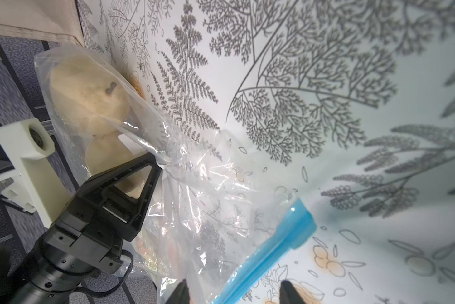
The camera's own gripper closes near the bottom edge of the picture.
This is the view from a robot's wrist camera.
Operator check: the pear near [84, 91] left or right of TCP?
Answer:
Left
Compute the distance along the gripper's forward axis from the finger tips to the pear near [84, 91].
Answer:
15.1 centimeters
